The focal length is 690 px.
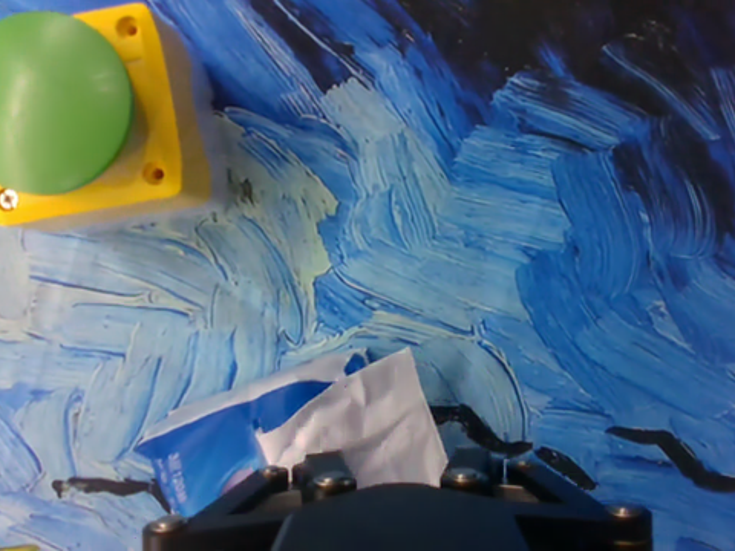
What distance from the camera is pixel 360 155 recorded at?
305 millimetres

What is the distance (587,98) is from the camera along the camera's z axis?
0.298m

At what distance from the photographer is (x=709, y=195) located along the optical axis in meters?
0.292

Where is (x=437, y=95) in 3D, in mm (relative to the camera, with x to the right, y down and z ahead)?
(31, -79, 303)

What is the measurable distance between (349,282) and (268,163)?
64 mm

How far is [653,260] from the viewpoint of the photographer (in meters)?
0.295

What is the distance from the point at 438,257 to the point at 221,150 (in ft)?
0.343

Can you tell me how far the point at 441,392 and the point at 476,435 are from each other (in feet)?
0.079

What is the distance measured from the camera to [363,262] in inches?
11.98

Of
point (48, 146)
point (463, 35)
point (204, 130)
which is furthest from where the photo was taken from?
point (463, 35)

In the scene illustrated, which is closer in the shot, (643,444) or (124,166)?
(124,166)

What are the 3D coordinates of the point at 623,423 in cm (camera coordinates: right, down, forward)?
(11.1, 6.4, 29.5)

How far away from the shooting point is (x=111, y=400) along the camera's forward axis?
0.311m

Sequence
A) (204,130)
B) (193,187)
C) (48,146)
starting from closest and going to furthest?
1. (48,146)
2. (193,187)
3. (204,130)

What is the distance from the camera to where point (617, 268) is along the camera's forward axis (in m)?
0.296

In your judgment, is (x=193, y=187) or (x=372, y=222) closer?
(x=193, y=187)

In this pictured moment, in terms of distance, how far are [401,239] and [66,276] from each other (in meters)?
0.148

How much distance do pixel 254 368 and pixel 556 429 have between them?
13.4 centimetres

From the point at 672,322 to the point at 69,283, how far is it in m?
0.264

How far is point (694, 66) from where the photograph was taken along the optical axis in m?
0.294

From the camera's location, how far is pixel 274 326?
1.006 ft

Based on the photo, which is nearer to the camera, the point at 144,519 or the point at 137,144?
the point at 137,144

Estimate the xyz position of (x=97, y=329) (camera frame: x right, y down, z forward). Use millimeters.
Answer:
(-118, 24, 312)
